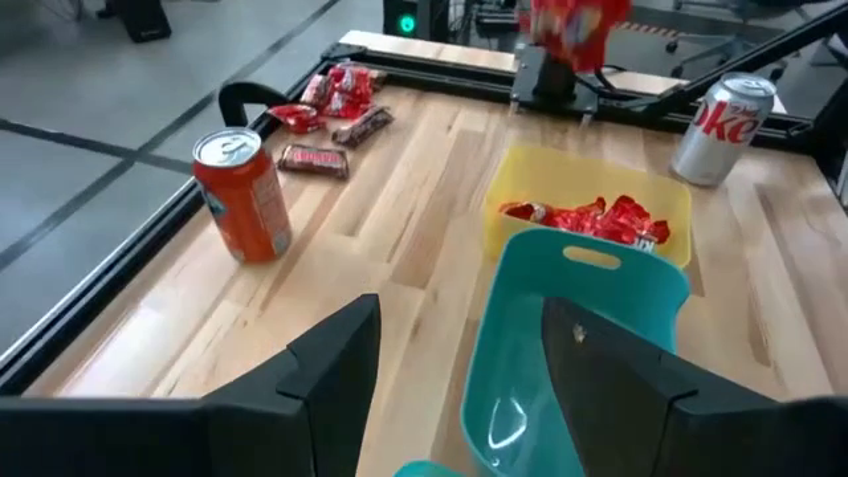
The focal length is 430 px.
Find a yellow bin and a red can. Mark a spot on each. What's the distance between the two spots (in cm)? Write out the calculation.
Yellow bin: pixel (546, 176), depth ≈ 48.7 cm
Red can: pixel (233, 164), depth ≈ 34.6 cm
Gap in the image plane ≈ 29.2 cm
Depth gap = 48.7 - 34.6 = 14.1 cm
Straight-line distance = sqrt(gap in the image plane^2 + depth gap^2) = sqrt(29.2^2 + 14.1^2) = 32.4 cm
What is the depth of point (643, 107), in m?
0.615
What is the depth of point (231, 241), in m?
0.406
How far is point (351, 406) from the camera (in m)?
0.078
